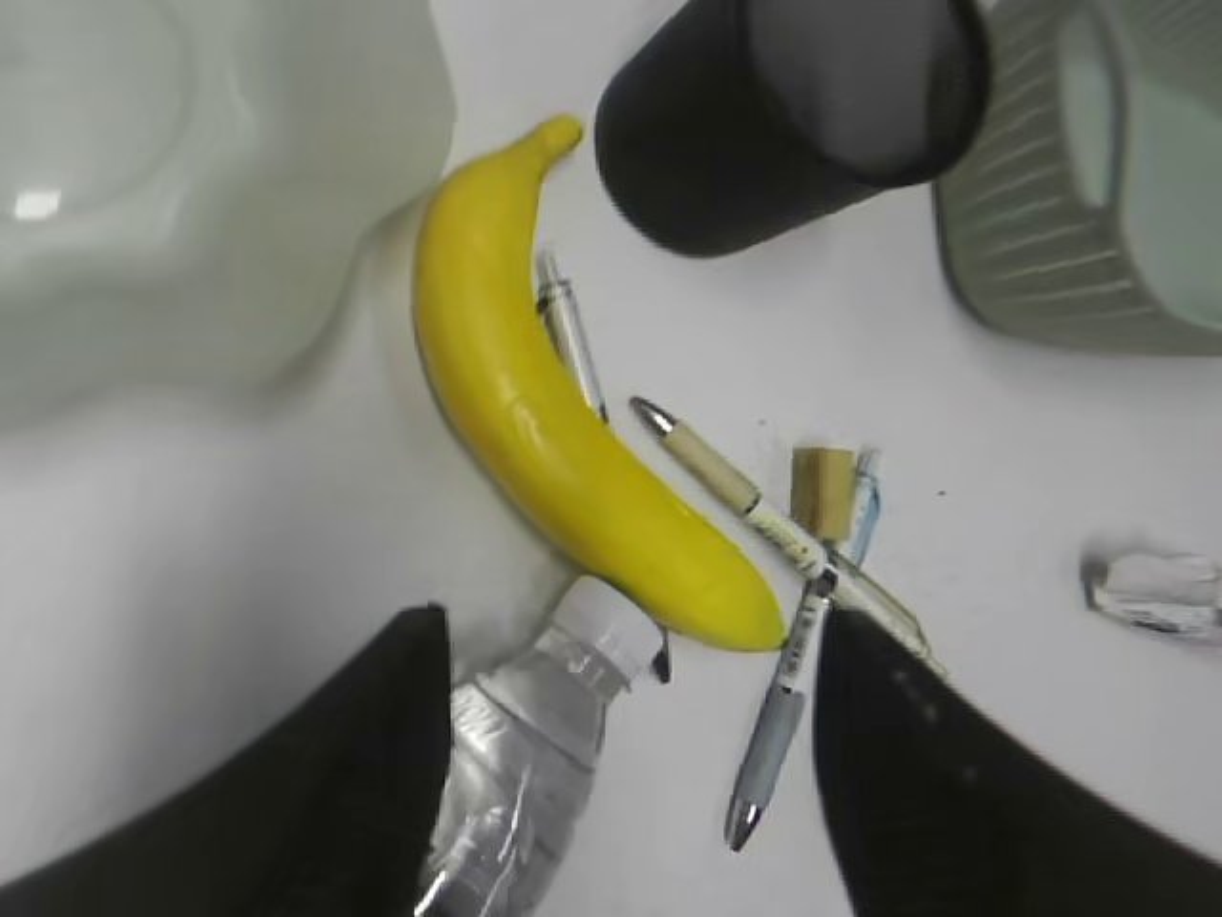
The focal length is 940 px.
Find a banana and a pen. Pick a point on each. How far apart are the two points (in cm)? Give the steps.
Banana: at (503, 386), depth ≈ 25.8 cm
Pen: at (854, 591), depth ≈ 32.5 cm
Difference across the image ≈ 13.3 cm
Depth difference = 32.5 − 25.8 = 6.7 cm
Distance = √(difference across the image² + depth difference²) = √(13.3² + 6.7²) = 14.9 cm
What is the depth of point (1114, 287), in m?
0.298
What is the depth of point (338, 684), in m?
0.096
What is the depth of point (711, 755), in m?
0.314
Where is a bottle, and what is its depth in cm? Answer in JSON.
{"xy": [527, 717], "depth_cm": 25.3}
